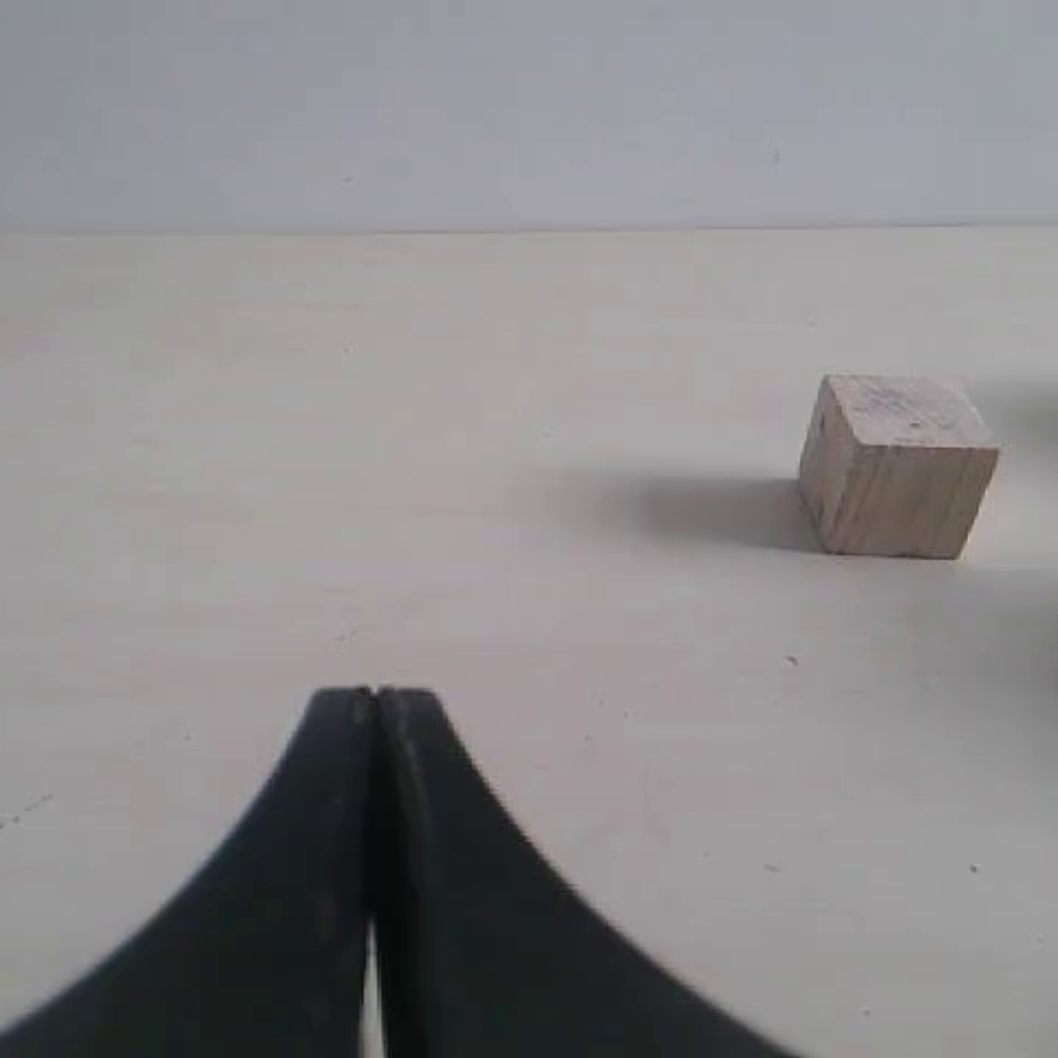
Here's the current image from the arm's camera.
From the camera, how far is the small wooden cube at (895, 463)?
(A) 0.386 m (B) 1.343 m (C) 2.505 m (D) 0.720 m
A
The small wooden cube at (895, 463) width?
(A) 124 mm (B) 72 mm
B
